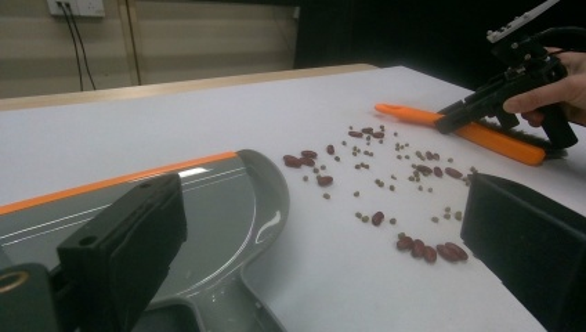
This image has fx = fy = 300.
the point at <277, 163> distance to camera - 0.29m.
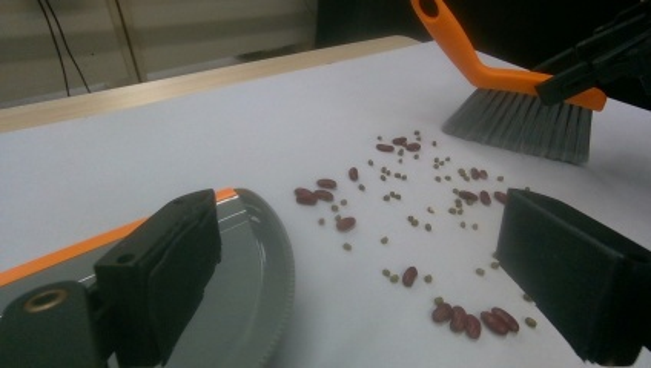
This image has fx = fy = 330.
the point at <235, 135> distance to camera - 0.33m.
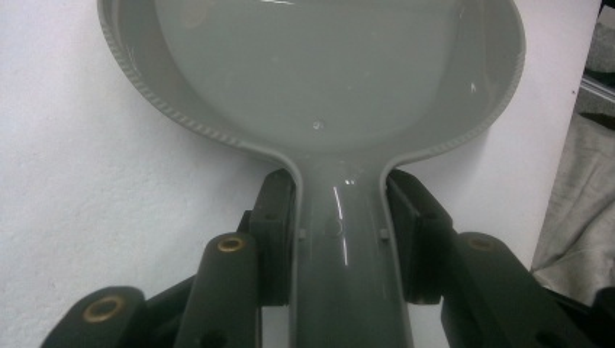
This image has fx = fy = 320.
the point at <45, 232> distance to camera - 0.11m.
